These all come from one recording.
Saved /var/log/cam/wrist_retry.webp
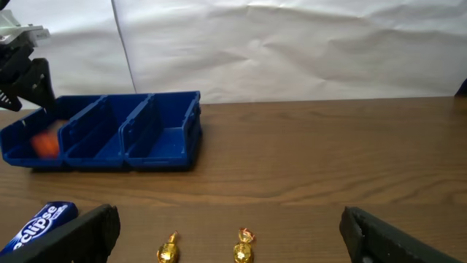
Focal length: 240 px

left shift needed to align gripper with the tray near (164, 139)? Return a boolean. true
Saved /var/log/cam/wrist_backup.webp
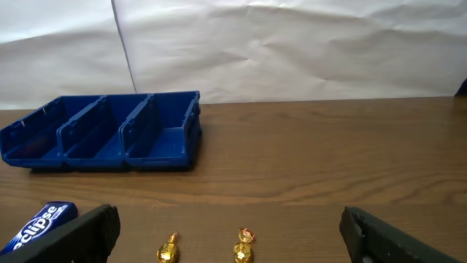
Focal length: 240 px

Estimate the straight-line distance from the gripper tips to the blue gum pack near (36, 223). approximately 296 mm
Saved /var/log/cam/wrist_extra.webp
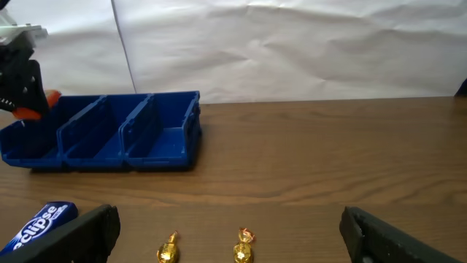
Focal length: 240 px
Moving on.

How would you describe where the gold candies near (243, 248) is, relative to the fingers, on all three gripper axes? right 10 mm / down 156 mm / forward 95 mm
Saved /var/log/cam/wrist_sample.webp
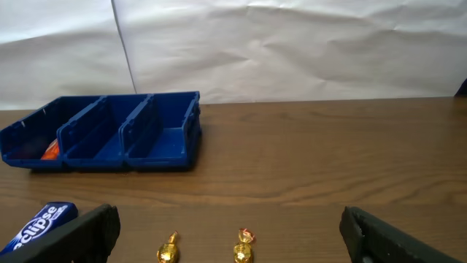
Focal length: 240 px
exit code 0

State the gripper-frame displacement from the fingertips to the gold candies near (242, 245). right 9 mm / down 156 mm / forward 97 mm
